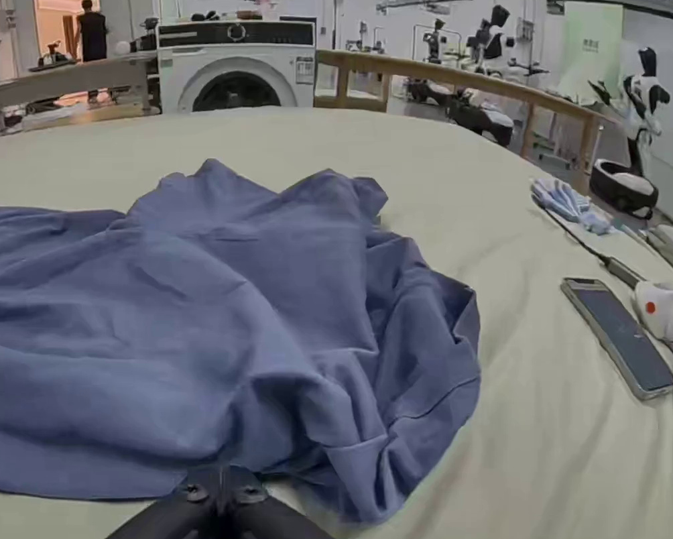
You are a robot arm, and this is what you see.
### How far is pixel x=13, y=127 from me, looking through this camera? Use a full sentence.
Pixel x=13, y=127 appears at a camera distance of 3.439 metres.

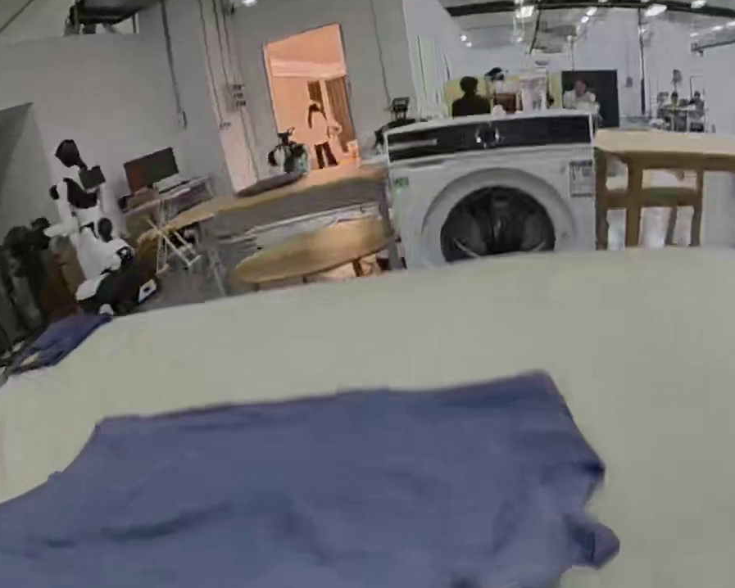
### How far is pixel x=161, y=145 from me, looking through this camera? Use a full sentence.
Pixel x=161, y=145 appears at a camera distance of 5.704 metres.

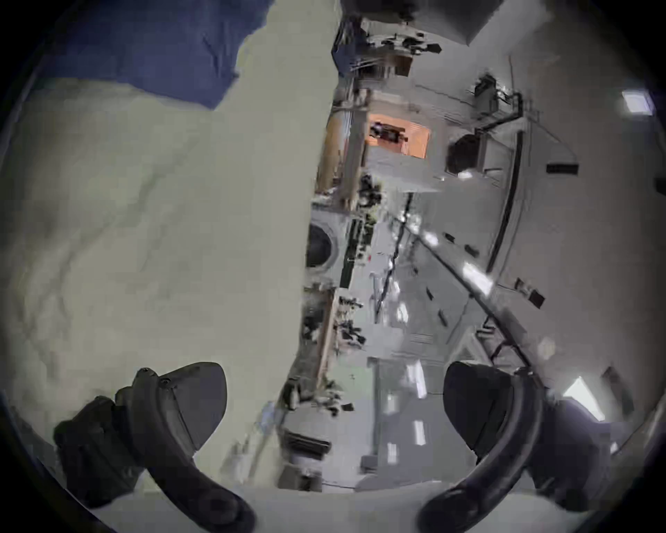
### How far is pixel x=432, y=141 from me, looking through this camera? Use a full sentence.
Pixel x=432, y=141 appears at a camera distance of 4.732 metres.

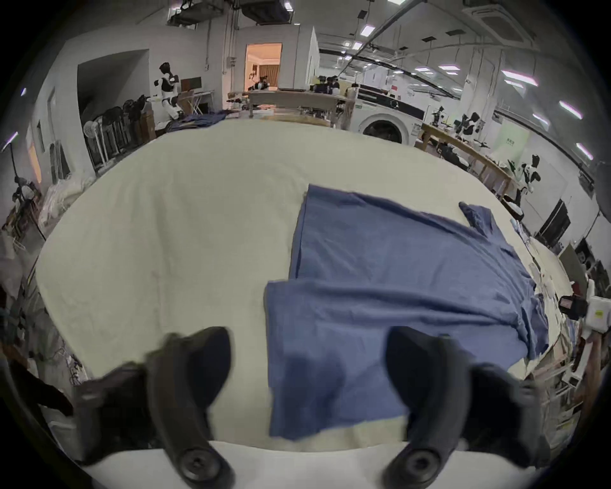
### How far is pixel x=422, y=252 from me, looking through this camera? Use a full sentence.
Pixel x=422, y=252 appears at a camera distance of 0.255 metres.

